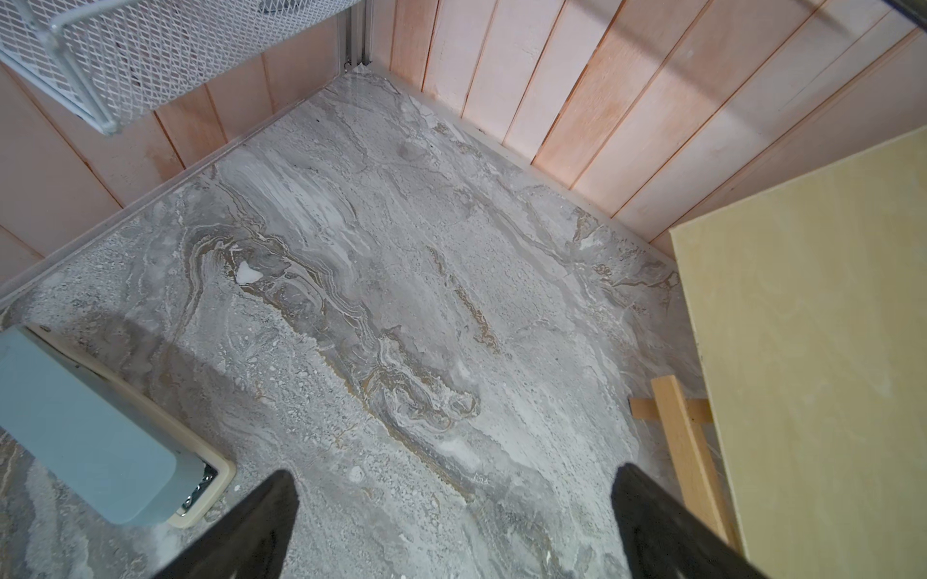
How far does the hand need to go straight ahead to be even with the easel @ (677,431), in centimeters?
Something like 11.8 centimeters.
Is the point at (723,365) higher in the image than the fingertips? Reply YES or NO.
YES.
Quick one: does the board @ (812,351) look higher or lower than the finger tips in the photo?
In the photo, the board @ (812,351) appears higher than the finger tips.
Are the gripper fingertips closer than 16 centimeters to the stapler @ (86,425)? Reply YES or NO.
NO
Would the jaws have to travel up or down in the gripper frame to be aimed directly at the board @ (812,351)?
In the gripper's frame, the vertical direction toward the board @ (812,351) is down.
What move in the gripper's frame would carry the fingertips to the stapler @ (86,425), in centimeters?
The gripper should go 18.9 centimeters to the left, 4.2 centimeters down and 5.7 centimeters forward.
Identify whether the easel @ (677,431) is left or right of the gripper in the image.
Right.
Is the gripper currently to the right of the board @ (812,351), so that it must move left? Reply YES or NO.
NO
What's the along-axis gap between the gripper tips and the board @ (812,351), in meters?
That'd be 0.110 meters.
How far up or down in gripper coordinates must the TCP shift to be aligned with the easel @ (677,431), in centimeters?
The up/down move of the end effector in its own frame that lines it up with the easel @ (677,431) is 11.5 centimeters down.
